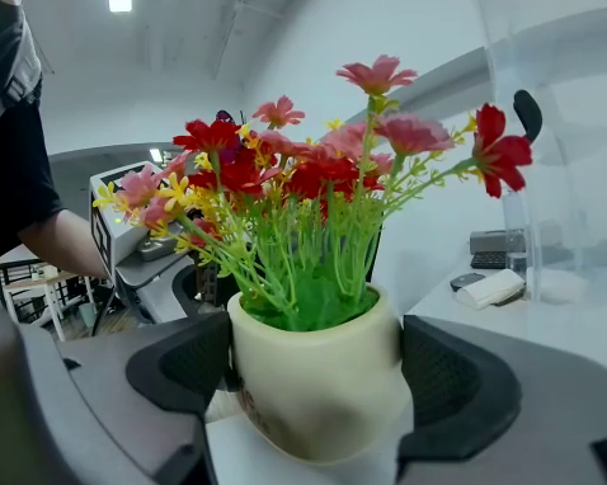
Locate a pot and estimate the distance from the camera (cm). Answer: (321, 384), 6.5 centimetres
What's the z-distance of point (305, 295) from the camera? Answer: 8.5 centimetres
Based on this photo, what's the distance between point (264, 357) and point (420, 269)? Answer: 105.5 centimetres
